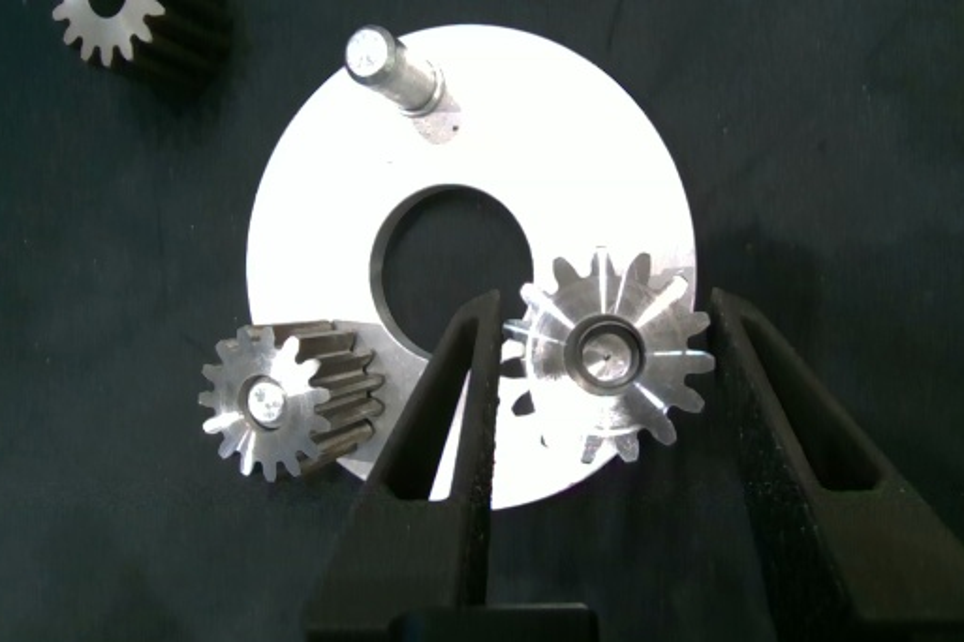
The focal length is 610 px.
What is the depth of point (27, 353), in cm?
23.1
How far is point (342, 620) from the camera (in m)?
0.06
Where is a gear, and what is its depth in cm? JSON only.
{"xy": [292, 404], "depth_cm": 15.8}
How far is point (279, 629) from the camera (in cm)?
20.8
